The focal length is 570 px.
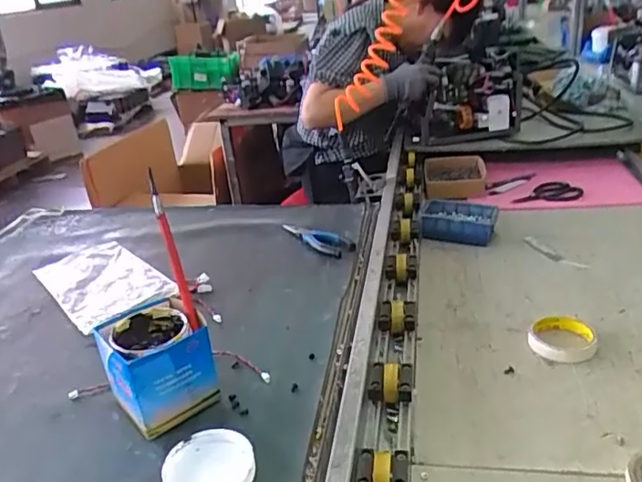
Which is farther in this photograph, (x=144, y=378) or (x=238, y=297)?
(x=238, y=297)

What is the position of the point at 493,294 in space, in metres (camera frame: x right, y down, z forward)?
(0.281, 0.087, 0.927)

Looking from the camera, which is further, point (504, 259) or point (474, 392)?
point (504, 259)

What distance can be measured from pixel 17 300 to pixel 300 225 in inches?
18.80

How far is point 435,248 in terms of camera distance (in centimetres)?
106.7

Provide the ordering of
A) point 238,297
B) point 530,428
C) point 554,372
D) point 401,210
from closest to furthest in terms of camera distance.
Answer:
point 530,428
point 554,372
point 238,297
point 401,210

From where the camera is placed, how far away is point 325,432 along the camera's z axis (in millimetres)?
597

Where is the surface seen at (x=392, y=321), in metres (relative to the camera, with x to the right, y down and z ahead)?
(0.102, 0.115, 0.813)

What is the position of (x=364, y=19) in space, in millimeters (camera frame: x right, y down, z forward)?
(112, -571, 1471)

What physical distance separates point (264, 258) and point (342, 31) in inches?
31.36

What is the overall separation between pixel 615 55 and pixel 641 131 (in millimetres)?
658

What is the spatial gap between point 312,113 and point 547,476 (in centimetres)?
108.4

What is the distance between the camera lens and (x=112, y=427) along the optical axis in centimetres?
62.4

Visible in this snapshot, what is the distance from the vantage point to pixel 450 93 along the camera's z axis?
1483mm

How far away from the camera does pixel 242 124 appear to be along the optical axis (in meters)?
1.992

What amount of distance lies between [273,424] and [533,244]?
0.685 meters

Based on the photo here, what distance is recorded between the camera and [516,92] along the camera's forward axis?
148.5cm

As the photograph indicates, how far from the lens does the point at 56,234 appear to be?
1.121 meters

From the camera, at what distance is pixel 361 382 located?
657 millimetres

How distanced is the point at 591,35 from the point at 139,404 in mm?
2343

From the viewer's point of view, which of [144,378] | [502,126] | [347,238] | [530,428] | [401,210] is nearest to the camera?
[144,378]

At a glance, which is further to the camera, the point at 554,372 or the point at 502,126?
the point at 502,126

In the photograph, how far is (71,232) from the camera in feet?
3.664
